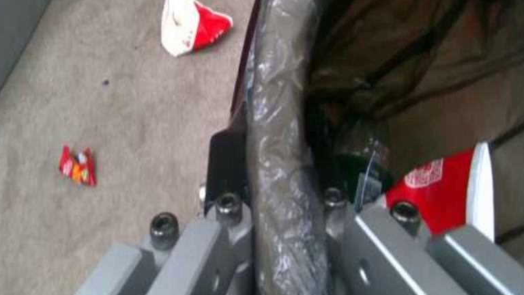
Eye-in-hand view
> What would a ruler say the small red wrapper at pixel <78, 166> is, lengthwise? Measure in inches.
About 2.7 in.
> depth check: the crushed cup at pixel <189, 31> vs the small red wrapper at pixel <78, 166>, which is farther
The crushed cup.
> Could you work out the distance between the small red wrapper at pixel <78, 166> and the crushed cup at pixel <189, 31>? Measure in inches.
About 11.4 in.
